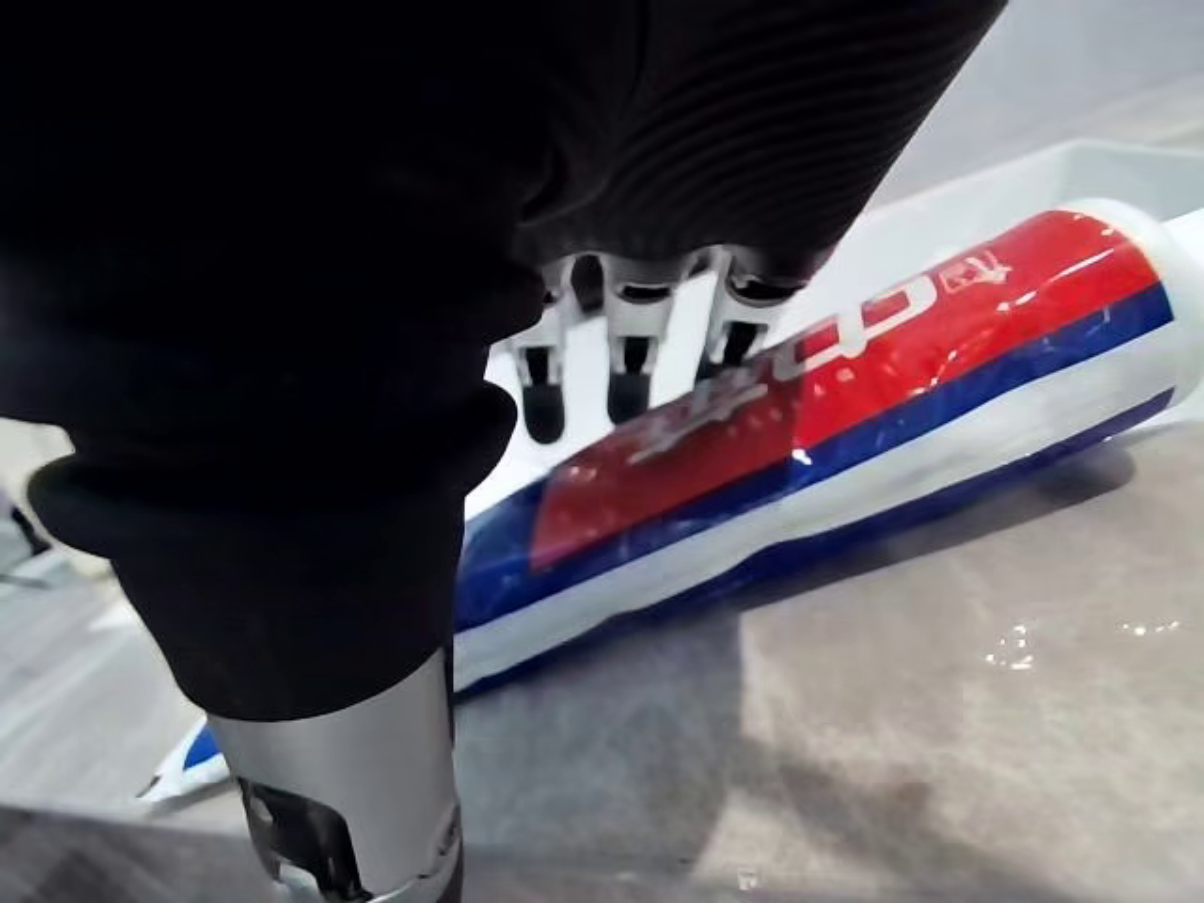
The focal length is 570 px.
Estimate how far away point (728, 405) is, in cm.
12.7
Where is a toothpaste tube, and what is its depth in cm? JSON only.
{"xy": [1056, 333], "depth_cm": 10.8}
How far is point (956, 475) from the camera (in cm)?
11.4
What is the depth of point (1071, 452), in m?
0.12
